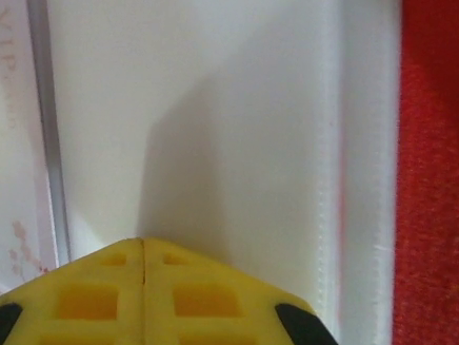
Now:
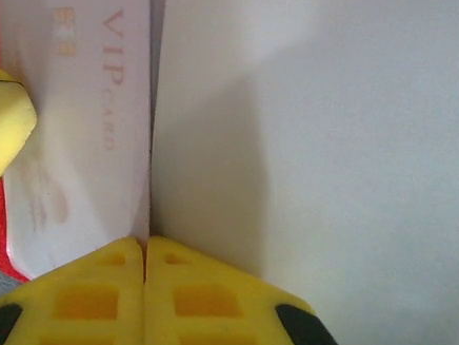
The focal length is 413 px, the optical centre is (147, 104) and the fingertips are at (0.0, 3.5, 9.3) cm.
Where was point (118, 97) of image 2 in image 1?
[13, 81]
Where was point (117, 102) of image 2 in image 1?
[13, 86]
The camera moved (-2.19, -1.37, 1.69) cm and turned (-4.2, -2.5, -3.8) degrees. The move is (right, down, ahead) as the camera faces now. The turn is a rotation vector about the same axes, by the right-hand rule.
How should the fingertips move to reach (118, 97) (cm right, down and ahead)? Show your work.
Same point in image 1: (13, 81)
Lens distortion: small
Without the rotation = (13, 81) rotated by (4.2, 2.5, 3.8) degrees = (35, 43)
Shift in x = 35 - 118 = -83 px
Pixels from centre = 35 - 147 = -112 px
Depth = (focal length * move right - pixels from centre * move ahead) / shift = (413 * (-2.19) - (-112) * 1.69) / (-83) = (-904.47 - (-189.28)) / (-83) = -715.19 / (-83) = 8.6 cm
Right of the camera = (x - centre x) * depth / focal length = (118 - 147) * 8.6 / 413 = -0.6 cm
Down from the camera = (y - centre y) * depth / focal length = (97 - 104) * 8.6 / 413 = -0.1 cm
From the fingertips = (right, down, depth) - fingertips = (-0.6, -0.1, 8.6) - (0.0, 3.5, 9.3) = (-0.6, -3.6, -0.7) cm
Would the fingertips close on that exact spot? no
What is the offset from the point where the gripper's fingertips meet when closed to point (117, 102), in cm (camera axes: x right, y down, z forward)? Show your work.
Same point in image 1: (13, 86)
Lens distortion: small
Without the rotation = (13, 86) rotated by (4.2, 2.5, 3.8) degrees = (34, 48)
Shift in x = 34 - 117 = -83 px
Pixels from centre = 34 - 147 = -113 px
Depth = (focal length * move right - pixels from centre * move ahead) / shift = (413 * (-2.19) - (-113) * 1.69) / (-83) = (-904.47 - (-190.97)) / (-83) = -713.5 / (-83) = 8.6 cm
Right of the camera = (x - centre x) * depth / focal length = (117 - 147) * 8.6 / 413 = -0.6 cm
Down from the camera = (y - centre y) * depth / focal length = (102 - 104) * 8.6 / 413 = 0.0 cm
From the fingertips = (right, down, depth) - fingertips = (-0.6, 0.0, 8.6) - (0.0, 3.5, 9.3) = (-0.6, -3.5, -0.7) cm
Would the fingertips close on that exact spot? no
